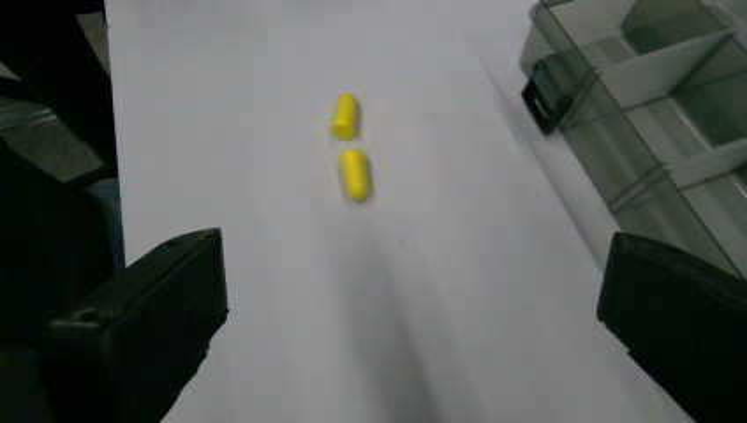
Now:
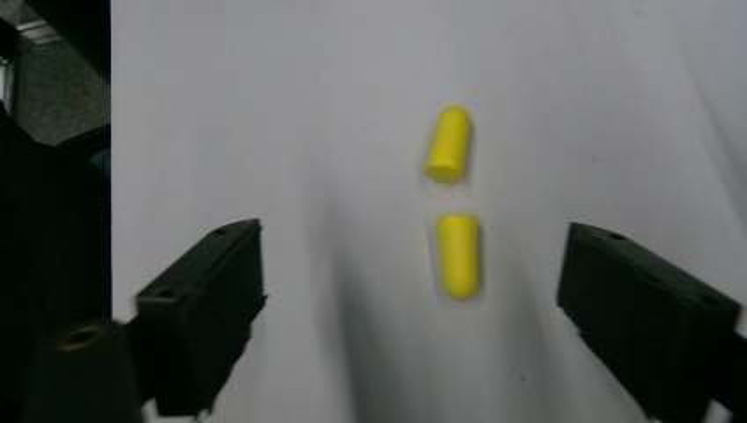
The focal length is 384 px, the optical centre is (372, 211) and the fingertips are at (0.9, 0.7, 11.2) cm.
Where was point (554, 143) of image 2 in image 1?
[409, 110]
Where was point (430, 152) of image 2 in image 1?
[333, 120]
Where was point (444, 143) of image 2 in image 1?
[340, 113]
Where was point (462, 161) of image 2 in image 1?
[353, 123]
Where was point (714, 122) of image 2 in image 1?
[499, 92]
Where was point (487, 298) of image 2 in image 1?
[376, 201]
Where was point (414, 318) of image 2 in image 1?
[332, 218]
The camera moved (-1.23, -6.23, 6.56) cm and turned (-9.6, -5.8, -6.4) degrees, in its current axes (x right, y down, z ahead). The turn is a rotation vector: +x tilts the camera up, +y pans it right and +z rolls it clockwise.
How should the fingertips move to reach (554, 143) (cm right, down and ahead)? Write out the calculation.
In image 1: (409, 110)
Lens distortion: small
With the camera's turn undone = (409, 110) rotated by (9.6, 5.8, 6.4) degrees = (468, 43)
Parallax in y = 43 - 143 = -100 px
Pixels from centre = 43 - 211 = -168 px
Depth = (focal length × move down - pixels from centre × move ahead) / parallax = (384 × (-6.23) - (-168) × 6.56) / (-100) = (-2392.32 - (-1102.08)) / (-100) = -1290.24 / (-100) = 12.9 cm
Right of the camera = (x - centre x) × depth / focal length = (554 - 372) × 12.9 / 384 = 6.1 cm
Down from the camera = (y - centre y) × depth / focal length = (143 - 211) × 12.9 / 384 = -2.3 cm
Offset = (right, down, depth) - fingertips = (6.1, -2.3, 12.9) - (0.9, 0.7, 11.2) = (5.2, -3.0, 1.7) cm
Between the fingers? no
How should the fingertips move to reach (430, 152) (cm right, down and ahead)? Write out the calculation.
In image 1: (333, 120)
Lens distortion: small
With the camera's turn undone = (333, 120) rotated by (9.6, 5.8, 6.4) degrees = (386, 47)
Parallax in y = 47 - 152 = -105 px
Pixels from centre = 47 - 211 = -164 px
Depth = (focal length × move down - pixels from centre × move ahead) / parallax = (384 × (-6.23) - (-164) × 6.56) / (-105) = (-2392.32 - (-1075.84)) / (-105) = -1316.48 / (-105) = 12.5 cm
Right of the camera = (x - centre x) × depth / focal length = (430 - 372) × 12.5 / 384 = 1.9 cm
Down from the camera = (y - centre y) × depth / focal length = (152 - 211) × 12.5 / 384 = -1.9 cm
Offset = (right, down, depth) - fingertips = (1.9, -1.9, 12.5) - (0.9, 0.7, 11.2) = (1.0, -2.6, 1.3) cm
Between the fingers? no
